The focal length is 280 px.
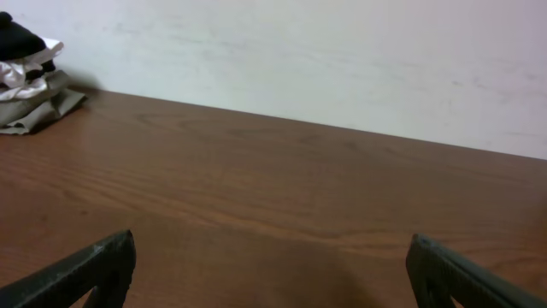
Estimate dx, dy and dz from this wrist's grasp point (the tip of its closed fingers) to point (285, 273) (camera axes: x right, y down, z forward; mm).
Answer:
(15, 88, 187)

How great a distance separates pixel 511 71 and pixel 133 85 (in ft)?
2.51

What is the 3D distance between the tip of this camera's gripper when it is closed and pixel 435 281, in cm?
5.0

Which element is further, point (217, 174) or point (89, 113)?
point (89, 113)

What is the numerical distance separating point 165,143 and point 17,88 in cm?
24.9

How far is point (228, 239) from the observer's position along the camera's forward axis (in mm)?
311

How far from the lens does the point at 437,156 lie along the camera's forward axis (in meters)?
0.54

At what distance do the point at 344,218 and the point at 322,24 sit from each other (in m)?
0.36

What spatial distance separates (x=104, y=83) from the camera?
640 millimetres

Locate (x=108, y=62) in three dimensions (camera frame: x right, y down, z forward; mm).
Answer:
(-363, -202, 614)

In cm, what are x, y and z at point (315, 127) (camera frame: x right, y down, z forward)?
(9.5, -5.2, 58.8)

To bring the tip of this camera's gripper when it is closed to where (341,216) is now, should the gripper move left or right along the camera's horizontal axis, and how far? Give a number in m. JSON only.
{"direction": "right", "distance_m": 0.093}

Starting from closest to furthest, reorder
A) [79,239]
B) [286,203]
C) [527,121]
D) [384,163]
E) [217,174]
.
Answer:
[79,239] < [286,203] < [217,174] < [384,163] < [527,121]

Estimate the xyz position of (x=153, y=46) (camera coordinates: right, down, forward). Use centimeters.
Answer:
(-24.8, -22.3, 58.2)

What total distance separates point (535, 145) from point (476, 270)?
687 mm

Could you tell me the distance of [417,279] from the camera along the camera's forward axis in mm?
87

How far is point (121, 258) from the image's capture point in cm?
8.5

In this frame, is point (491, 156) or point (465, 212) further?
point (491, 156)

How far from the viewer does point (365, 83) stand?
21.64 inches

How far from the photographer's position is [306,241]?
321 mm

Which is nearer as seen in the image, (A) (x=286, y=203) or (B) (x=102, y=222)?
(B) (x=102, y=222)

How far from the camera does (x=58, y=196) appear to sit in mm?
339

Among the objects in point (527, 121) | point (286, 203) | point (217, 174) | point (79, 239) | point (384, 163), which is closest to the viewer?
point (79, 239)

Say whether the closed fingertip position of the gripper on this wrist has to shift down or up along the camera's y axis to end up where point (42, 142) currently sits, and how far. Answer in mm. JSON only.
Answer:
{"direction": "up", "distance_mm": 51}

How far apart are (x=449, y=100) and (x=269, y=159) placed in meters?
0.38

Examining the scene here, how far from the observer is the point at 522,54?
486mm

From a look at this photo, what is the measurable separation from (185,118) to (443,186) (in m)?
0.48
